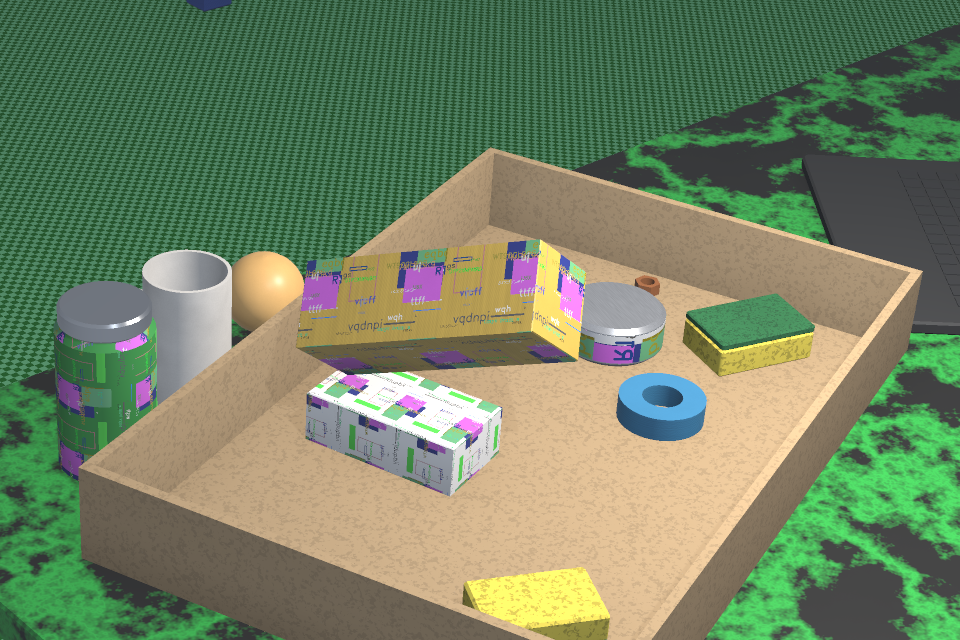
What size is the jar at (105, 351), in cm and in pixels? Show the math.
Actual size ≈ 11.4 cm
Edge pixels: (102, 281), (109, 442)
Size in the image = √((109 - 102)² + (442 - 281)²) = 161 px
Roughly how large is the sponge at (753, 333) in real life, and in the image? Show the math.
Actual size ≈ 10.1 cm
Edge pixels: (688, 346), (810, 322)
Size in the image = √((810 - 688)² + (346 - 322)²) = 124 px
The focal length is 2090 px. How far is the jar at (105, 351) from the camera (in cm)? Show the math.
Depth = focal length · actual size / size in the image = 2090 · 11.4 / 161 = 148.0 cm
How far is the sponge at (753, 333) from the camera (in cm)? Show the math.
Depth = focal length · actual size / size in the image = 2090 · 10.1 / 124 = 170.2 cm
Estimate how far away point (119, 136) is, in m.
3.425
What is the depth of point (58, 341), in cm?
145.3
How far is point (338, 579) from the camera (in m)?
1.324
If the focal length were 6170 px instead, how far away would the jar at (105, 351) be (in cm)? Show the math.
Depth = focal length · actual size / size in the image = 6170 · 11.4 / 161 = 436.9 cm
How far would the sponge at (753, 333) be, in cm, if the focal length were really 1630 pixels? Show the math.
Depth = focal length · actual size / size in the image = 1630 · 10.1 / 124 = 132.8 cm
